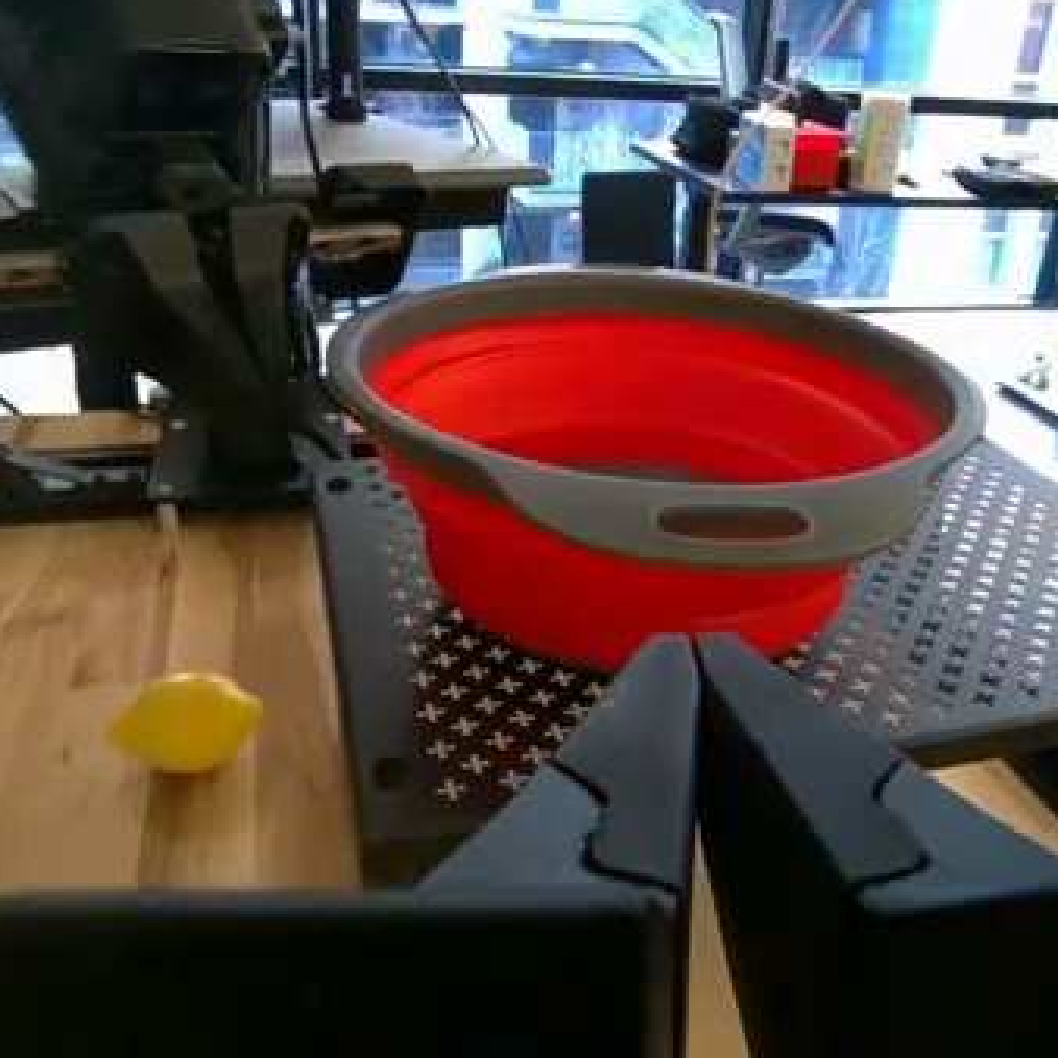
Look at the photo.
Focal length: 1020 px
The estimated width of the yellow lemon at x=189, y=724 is 4.6 cm.
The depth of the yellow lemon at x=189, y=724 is 43.1 cm.
